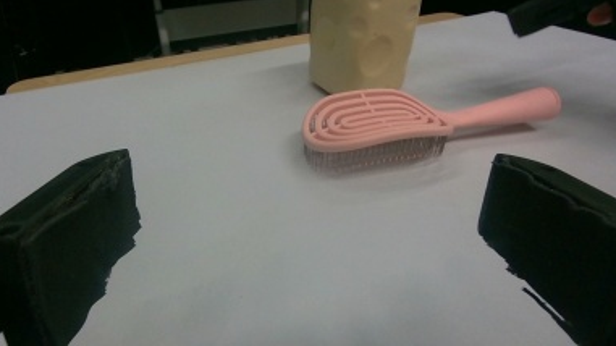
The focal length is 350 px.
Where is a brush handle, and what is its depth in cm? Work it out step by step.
Position in the image: (532, 105)
Edge pixels: (500, 99), (504, 125)
Apparent span = √((504 - 500)² + (125 - 99)²) = 26 px
True span ≈ 2.2 cm
Distance from the camera = focal length · true span / apparent span = 350 · 2.2 / 26 = 29.6 cm
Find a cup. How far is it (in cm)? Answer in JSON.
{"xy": [366, 2], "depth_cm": 29.4}
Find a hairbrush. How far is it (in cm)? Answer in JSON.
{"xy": [371, 126], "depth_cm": 25.9}
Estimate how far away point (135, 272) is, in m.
0.196
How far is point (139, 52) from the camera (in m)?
1.675
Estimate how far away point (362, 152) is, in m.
0.269
